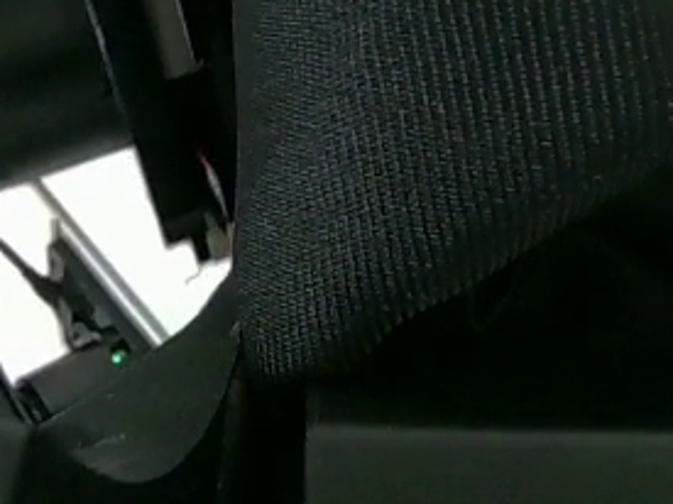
How far into the scene is pixel <221, 62>, counting from the camera?
approximately 209 mm
whether pixel <35, 385> is farther from the viewer than pixel <507, 221>
yes
So how far away from us is pixel <285, 373> in this picture?
approximately 93 mm
How far from pixel <285, 373> is pixel <77, 272>?
approximately 545 mm
What is the direct line distance between pixel <507, 221> and pixel <302, 263>?
approximately 20 mm
